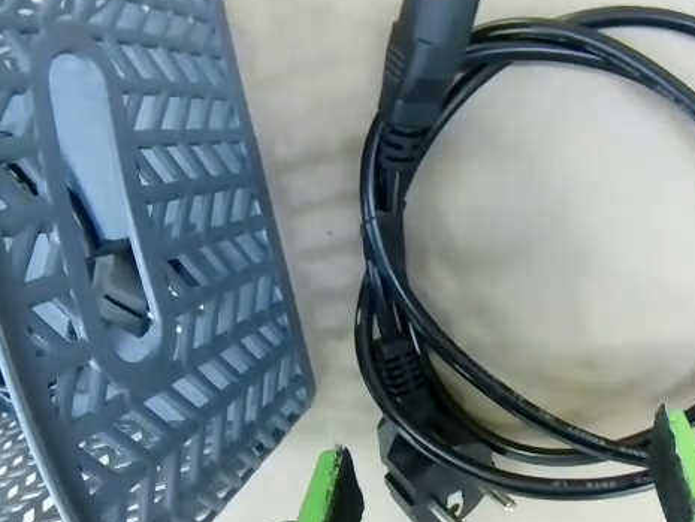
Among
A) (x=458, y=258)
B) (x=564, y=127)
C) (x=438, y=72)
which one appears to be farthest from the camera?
(x=458, y=258)

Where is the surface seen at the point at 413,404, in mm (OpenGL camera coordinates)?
(22, -48, -175)

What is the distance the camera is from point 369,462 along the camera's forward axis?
0.690ft

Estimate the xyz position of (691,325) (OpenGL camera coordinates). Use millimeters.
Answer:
(112, -20, -151)

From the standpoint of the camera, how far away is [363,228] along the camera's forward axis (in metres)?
0.170

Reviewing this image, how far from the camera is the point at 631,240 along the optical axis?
155 mm

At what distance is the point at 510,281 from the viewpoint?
0.570 feet

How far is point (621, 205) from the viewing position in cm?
15.4

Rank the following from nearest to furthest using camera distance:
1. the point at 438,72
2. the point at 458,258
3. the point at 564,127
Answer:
the point at 438,72, the point at 564,127, the point at 458,258

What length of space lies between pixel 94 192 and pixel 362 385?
0.151 metres

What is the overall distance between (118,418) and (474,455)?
0.117 metres

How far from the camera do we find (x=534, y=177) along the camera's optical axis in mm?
164

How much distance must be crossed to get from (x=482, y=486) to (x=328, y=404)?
73 mm

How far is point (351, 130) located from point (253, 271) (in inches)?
2.37

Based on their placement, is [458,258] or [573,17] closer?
[573,17]

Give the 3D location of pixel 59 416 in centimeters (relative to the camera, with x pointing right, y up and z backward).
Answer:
(-6.4, -3.4, -10.5)

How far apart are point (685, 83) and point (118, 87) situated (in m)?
0.167

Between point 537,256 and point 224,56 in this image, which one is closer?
point 537,256

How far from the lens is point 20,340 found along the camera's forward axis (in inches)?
3.88

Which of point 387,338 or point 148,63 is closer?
point 148,63

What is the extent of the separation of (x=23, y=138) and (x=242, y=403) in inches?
4.22

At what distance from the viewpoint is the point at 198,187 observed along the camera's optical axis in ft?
0.548

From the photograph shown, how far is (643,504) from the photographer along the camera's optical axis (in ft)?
0.547
